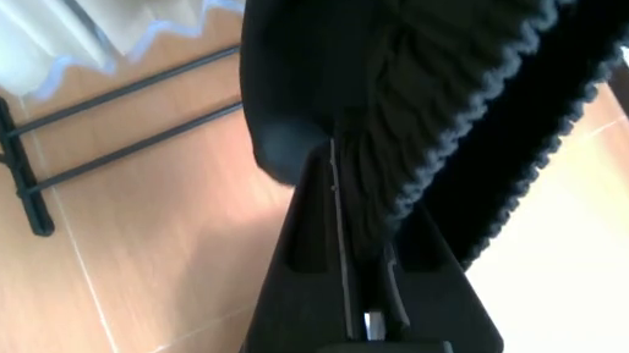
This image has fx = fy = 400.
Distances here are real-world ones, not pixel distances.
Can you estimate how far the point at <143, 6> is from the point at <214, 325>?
Around 84cm.
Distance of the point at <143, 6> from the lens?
Around 103cm.
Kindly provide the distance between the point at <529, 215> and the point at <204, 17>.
Around 112cm.
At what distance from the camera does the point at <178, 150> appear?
Around 110cm.
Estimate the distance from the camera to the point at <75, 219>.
Around 104cm.
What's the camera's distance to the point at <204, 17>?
Around 118cm.
